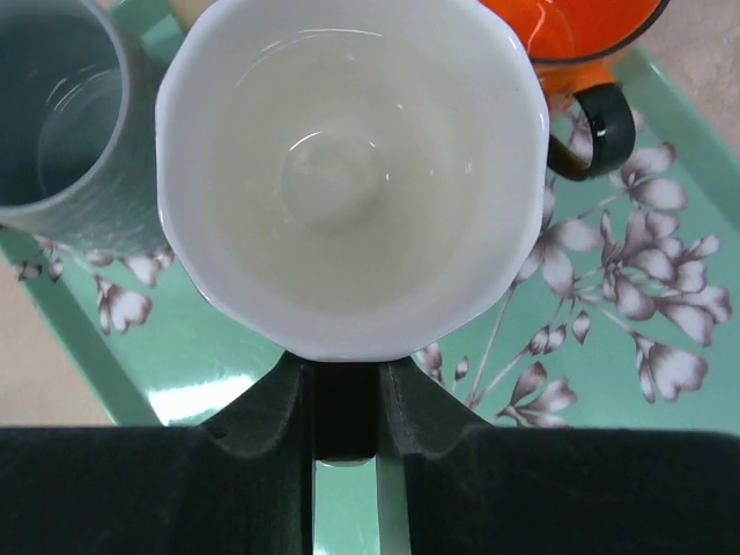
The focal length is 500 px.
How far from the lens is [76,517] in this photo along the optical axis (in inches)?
1.18

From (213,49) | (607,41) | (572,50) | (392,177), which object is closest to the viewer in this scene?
(213,49)

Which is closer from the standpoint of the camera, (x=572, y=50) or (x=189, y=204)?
(x=189, y=204)

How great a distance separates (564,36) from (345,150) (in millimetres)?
179

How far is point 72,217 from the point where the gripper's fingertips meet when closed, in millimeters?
118

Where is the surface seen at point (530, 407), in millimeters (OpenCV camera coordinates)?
(77, 63, 243)

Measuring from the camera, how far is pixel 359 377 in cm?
11.4

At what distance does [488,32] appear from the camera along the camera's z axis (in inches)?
3.83

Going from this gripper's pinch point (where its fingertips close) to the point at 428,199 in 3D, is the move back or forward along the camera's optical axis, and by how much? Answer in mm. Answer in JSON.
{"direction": "back", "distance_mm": 35}

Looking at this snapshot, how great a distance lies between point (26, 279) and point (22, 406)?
0.070 metres

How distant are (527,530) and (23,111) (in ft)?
0.912

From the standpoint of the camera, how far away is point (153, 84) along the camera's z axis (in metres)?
0.187

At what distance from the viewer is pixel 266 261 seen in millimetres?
107

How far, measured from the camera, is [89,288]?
0.836ft

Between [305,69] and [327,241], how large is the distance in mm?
38

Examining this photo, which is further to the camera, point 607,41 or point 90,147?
point 90,147

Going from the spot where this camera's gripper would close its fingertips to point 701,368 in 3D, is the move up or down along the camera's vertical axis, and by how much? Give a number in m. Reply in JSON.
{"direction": "down", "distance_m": 0.026}

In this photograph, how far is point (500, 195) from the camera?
103mm

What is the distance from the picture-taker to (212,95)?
10.0 cm

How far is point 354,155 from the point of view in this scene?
0.120 m

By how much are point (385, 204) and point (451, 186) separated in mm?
16

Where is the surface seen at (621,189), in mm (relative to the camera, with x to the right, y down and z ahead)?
(122, -43, 248)

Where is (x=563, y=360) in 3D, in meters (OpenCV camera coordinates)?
(0.093, 0.040, 0.244)

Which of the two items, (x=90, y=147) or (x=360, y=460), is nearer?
(x=360, y=460)

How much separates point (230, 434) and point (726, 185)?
261 mm

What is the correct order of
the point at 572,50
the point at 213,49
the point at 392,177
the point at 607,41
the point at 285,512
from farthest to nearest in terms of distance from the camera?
the point at 572,50, the point at 607,41, the point at 392,177, the point at 213,49, the point at 285,512

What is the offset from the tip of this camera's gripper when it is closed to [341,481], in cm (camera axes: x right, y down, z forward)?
(-0.7, 8.2, 9.4)
